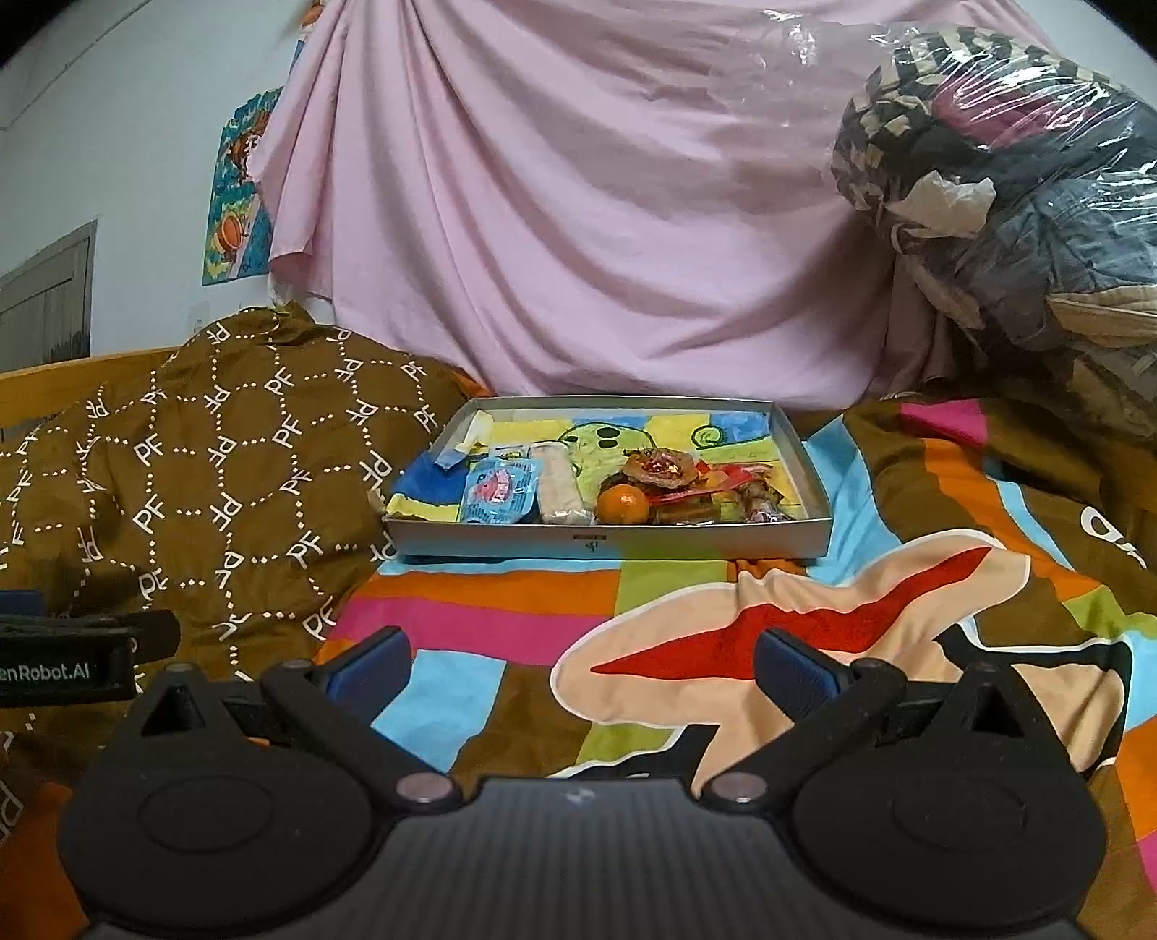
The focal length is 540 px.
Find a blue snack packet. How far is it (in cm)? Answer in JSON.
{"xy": [499, 492], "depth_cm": 43.0}
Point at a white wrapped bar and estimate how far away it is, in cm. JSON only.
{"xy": [560, 485], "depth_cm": 43.7}
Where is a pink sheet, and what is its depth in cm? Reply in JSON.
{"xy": [578, 216], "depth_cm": 61.2}
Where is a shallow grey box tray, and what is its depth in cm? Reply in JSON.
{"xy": [607, 538], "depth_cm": 38.7}
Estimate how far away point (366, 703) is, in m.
0.100
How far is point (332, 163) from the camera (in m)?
0.599
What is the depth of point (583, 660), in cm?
34.5
